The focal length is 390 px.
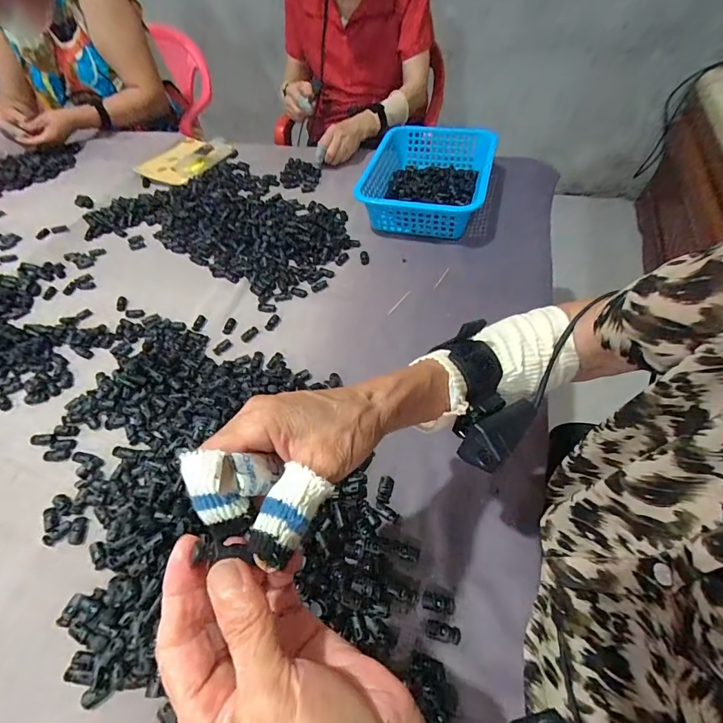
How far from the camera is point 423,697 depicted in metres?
0.321

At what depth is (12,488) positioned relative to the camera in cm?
46.7

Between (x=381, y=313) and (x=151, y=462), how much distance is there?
381 mm

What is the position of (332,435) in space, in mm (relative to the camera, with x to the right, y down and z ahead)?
(-15, 39, 204)

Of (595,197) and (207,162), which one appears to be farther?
(595,197)

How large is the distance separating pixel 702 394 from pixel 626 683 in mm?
204

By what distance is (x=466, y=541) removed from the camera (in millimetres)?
398

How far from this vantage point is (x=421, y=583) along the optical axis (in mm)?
378

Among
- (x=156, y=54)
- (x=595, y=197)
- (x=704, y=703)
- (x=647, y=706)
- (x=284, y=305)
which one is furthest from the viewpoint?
(x=595, y=197)

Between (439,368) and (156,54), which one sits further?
(156,54)

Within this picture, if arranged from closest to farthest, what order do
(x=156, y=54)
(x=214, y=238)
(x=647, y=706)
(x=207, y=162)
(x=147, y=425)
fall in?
(x=647, y=706)
(x=147, y=425)
(x=214, y=238)
(x=207, y=162)
(x=156, y=54)

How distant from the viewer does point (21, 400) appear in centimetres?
54.7

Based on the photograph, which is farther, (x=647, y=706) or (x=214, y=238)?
(x=214, y=238)

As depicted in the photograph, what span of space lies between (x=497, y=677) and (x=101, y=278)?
814mm

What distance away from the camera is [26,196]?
0.889 m

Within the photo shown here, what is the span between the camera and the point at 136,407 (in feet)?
1.682

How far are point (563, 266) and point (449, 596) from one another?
1.801 meters

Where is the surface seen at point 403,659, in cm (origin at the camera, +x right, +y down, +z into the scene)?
(3.7, 25.7, 34.0)

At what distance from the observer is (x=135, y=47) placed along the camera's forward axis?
1.057 meters

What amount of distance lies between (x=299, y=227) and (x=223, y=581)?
25.52 inches

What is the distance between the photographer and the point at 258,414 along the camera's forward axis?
200 mm

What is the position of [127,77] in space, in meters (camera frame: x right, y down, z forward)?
(-0.644, -0.783, 1.085)

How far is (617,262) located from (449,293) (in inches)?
61.76
